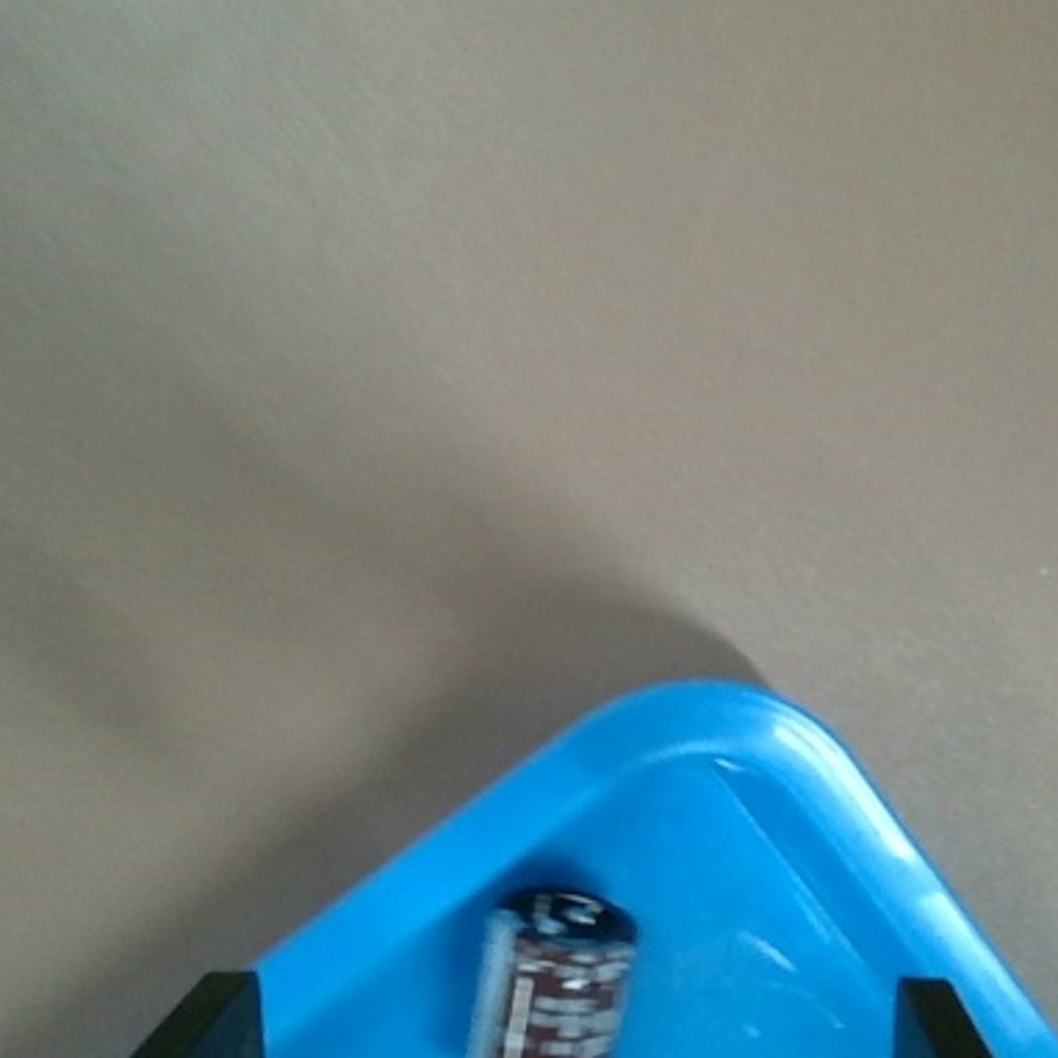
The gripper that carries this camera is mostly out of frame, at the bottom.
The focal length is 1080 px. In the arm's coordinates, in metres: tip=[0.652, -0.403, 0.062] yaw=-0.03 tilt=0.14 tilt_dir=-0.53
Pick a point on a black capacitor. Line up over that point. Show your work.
Black capacitor: at (549, 1015)
Spot straight below the gripper: (564, 916)
Error right in the image ≈ -0.003 m
Error up in the image ≈ -0.017 m
Image right, in the arm's axes = (cos(yaw), sin(yaw)) = (cos(-0.03), sin(-0.03)) = (1.000, -0.030)
Image up, in the arm's axes = (-sin(yaw), cos(yaw)) = (0.030, 1.000)
Move = error right × image right + error up × image up = -0.003 × (1.000, -0.030) + (-0.017) × (0.030, 1.000) = (-0.004, -0.017) m
Target = tip + move = (0.652, -0.403) + (-0.004, -0.017) = (0.648, -0.420) m
Distance to move = √((-0.004)² + (-0.017)²) = 0.017 m
Already lined up (within 0.02 m)? 0.017 < 0.02, so yes
